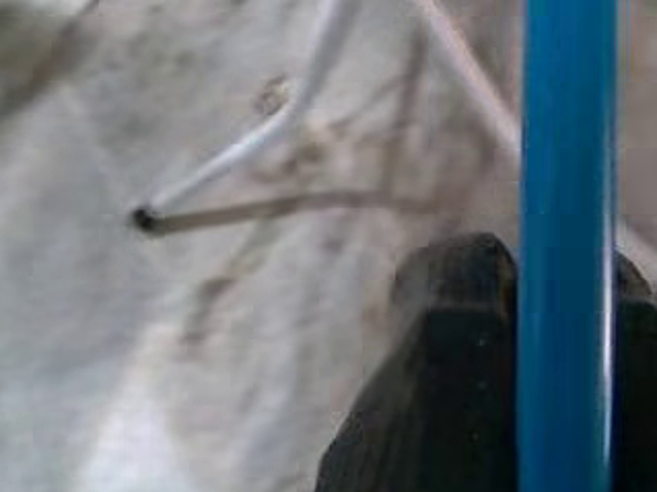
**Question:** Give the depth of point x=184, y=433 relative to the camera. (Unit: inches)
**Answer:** Around 33.1 inches.

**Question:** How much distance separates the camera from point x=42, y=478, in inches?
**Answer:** Around 33.1 inches.

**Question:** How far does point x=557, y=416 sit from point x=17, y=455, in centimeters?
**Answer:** Around 88.1 centimeters.

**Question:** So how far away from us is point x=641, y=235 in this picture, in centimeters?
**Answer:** Around 87.0 centimeters.

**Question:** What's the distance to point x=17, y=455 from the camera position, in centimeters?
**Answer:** Around 85.7 centimeters.

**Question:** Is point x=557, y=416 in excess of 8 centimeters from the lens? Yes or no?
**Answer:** No.

